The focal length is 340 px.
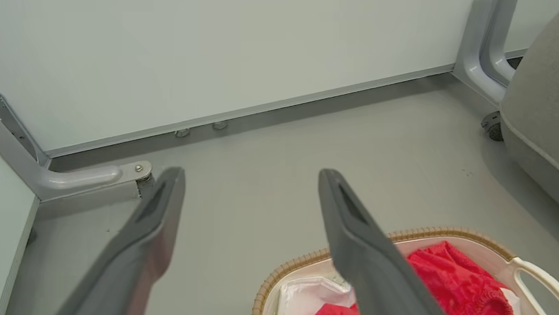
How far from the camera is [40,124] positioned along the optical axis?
60.6cm

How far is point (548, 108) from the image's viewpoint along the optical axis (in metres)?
0.511

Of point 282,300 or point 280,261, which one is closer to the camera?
point 282,300

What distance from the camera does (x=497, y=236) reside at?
1.854 feet

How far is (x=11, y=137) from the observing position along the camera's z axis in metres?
0.487

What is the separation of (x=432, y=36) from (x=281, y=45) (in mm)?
327

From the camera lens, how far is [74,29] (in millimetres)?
519

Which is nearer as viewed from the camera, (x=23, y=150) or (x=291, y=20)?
(x=23, y=150)

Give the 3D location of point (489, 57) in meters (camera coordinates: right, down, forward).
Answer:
(0.461, -0.221, 0.786)

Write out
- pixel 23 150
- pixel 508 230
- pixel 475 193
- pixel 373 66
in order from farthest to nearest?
pixel 373 66 > pixel 475 193 > pixel 508 230 > pixel 23 150

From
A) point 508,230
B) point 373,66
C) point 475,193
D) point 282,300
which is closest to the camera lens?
point 282,300

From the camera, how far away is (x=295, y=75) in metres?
0.700

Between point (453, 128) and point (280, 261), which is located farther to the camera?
point (453, 128)

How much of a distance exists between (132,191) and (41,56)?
295 millimetres

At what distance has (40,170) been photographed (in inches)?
21.38

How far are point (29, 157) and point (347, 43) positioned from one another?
0.622 metres

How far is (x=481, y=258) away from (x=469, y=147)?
0.368 meters

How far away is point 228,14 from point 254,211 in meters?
0.353

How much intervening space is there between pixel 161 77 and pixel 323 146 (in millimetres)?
360

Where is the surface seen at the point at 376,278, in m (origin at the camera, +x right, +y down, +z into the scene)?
(0.020, 0.025, 0.072)

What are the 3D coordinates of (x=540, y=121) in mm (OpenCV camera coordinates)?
(383, -53, 527)

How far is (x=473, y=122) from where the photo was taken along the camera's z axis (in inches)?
30.07

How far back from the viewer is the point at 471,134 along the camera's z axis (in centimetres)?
73.9
